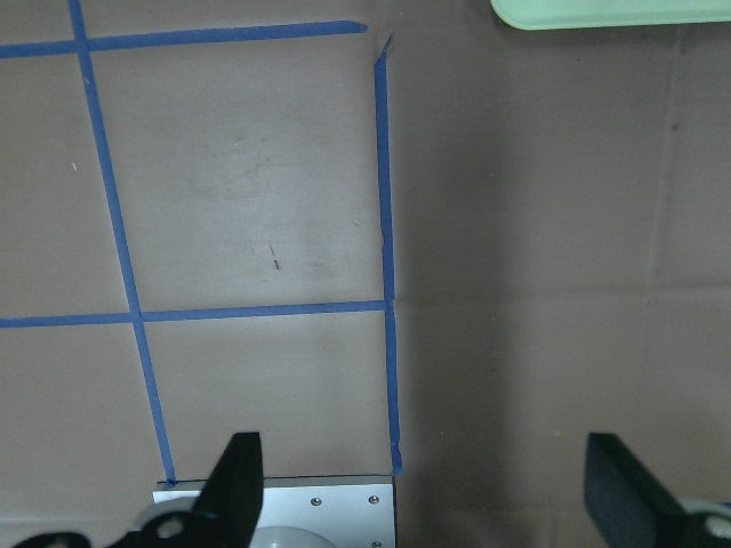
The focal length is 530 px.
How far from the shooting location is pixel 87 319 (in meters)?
0.51

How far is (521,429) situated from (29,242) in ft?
1.66

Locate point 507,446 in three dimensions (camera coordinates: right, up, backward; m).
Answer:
(0.137, -0.181, -0.552)

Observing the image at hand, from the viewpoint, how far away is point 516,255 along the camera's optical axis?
0.49 metres

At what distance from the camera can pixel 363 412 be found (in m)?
0.54

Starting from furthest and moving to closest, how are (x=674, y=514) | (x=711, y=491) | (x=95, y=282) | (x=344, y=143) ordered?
(x=711, y=491) > (x=95, y=282) > (x=344, y=143) > (x=674, y=514)

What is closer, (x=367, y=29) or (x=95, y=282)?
(x=367, y=29)

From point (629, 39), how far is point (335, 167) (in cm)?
25.9

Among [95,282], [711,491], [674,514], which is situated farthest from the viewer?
[711,491]

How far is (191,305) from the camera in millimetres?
506

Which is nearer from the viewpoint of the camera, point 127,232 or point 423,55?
point 423,55

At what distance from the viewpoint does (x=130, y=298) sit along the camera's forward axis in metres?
0.51

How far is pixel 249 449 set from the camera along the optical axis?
0.13 meters

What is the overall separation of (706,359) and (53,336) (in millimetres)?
636

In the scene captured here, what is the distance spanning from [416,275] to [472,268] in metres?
0.05

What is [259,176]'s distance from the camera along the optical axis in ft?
1.53

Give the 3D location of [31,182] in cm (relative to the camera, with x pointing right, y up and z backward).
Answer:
(-30.3, 8.0, -46.9)

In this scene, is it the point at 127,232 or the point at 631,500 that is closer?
the point at 631,500

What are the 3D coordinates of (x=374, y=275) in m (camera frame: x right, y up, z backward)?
(-0.001, -0.003, -0.494)

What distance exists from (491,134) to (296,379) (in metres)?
0.30

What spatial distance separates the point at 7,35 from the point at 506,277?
1.535 ft

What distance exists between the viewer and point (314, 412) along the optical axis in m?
0.54

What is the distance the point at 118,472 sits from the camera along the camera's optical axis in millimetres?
571
